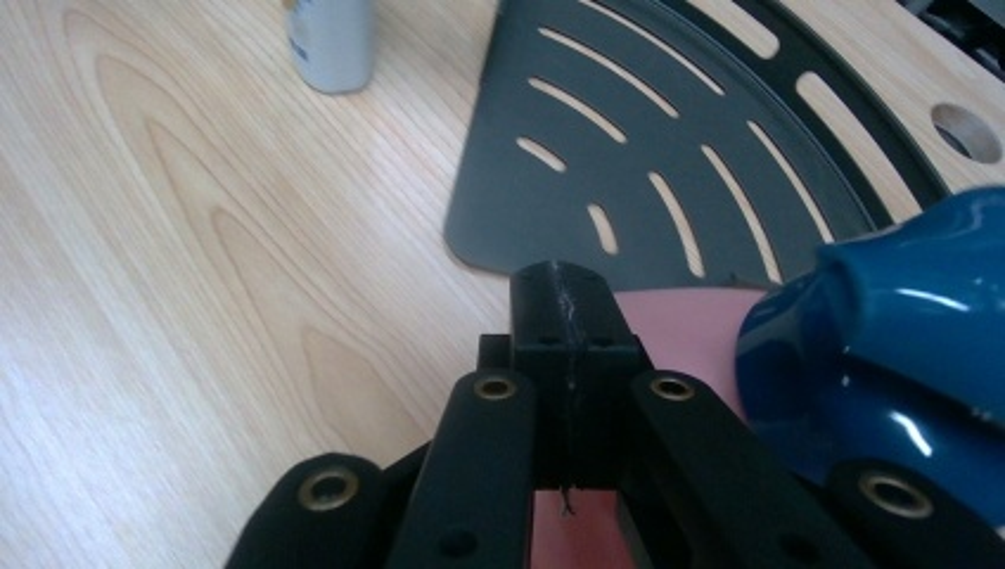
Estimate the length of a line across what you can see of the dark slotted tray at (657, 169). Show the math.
Real size: about 20.8 cm
Edge pixels: (468, 144), (911, 144)
Size in pixels = 911 - 468 = 443 px
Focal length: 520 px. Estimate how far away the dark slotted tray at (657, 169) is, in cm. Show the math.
Distance = focal length * real size / size in pixels = 520 * 20.8 / 443 = 24.4 cm
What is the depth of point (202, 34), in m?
0.225
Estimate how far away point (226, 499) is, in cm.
15.1
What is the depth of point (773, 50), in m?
0.295
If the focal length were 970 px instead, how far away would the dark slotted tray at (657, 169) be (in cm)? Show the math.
Distance = focal length * real size / size in pixels = 970 * 20.8 / 443 = 45.5 cm
